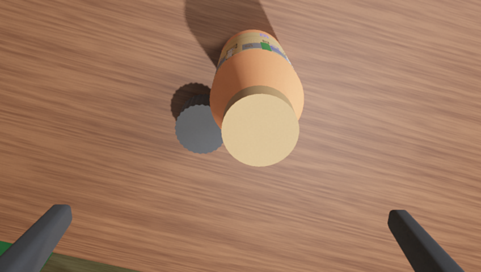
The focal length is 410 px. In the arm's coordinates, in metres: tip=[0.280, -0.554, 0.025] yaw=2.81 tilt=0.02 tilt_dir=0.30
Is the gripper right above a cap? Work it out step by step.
Cap: at (198, 126)
Where the gripper would land: (234, 144)
Gap right in the image: about -0.026 m
Gap up in the image: about -0.032 m (as if seen from straight overhead; perspective puts the point's pixel above the landing spot)
Image right, in the arm's axes = (cos(yaw), sin(yaw)) = (cos(2.81), sin(2.81)) = (-0.946, 0.326)
Image up, in the arm's axes = (-sin(yaw), cos(yaw)) = (-0.326, -0.946)
Move = gap right * image right + gap up * image up = -0.026 * (-0.946, 0.326) + (-0.032) * (-0.326, -0.946) = (0.035, 0.022) m
New position = tip + move = (0.280, -0.554) + (0.035, 0.022) = (0.315, -0.532) m
Distance to move = sqrt(0.035^2 + 0.022^2) = 0.041 m
Lined up (within 0.02 m)? 0.041 >= 0.02, so no
